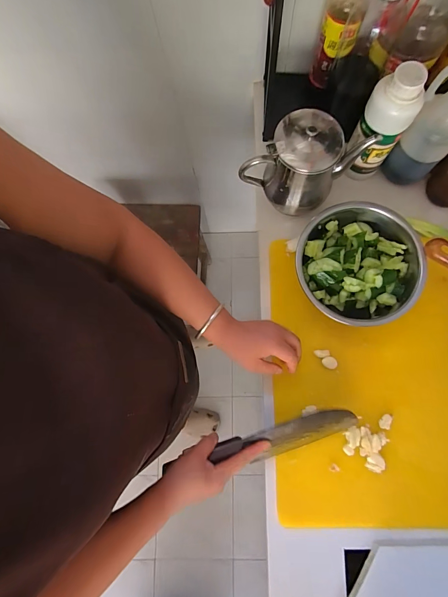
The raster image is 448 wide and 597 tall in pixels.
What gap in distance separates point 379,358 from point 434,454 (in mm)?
164

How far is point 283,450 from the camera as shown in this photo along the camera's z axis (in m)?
0.501

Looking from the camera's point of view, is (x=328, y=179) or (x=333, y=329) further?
(x=333, y=329)

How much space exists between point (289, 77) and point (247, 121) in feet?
0.430

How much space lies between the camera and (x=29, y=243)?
221 mm

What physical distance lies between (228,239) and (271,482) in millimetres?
1063

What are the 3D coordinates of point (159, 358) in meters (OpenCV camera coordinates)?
(-0.078, 0.073, 0.392)

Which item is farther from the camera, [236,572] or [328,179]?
[236,572]

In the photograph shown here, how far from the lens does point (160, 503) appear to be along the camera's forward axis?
0.413 metres

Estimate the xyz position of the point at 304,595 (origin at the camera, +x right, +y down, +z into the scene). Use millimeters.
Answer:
(129, 468, 495)

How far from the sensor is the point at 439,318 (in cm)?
53.0

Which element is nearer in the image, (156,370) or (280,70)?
(156,370)

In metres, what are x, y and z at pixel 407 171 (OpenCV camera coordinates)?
(0.327, -0.224, 0.546)

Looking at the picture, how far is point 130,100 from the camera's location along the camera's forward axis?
736mm

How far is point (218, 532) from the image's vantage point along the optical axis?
48.26 inches

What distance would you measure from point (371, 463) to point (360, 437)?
42mm

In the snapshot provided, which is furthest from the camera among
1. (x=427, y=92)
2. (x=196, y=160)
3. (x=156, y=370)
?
(x=196, y=160)

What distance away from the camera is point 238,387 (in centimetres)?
133.0

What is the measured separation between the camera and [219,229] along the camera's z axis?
55.15 inches

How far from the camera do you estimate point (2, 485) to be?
196 millimetres

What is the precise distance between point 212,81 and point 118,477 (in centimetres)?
74.2

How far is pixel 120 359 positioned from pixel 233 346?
19.4 centimetres

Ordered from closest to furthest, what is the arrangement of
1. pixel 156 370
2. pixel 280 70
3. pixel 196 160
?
pixel 156 370 < pixel 280 70 < pixel 196 160
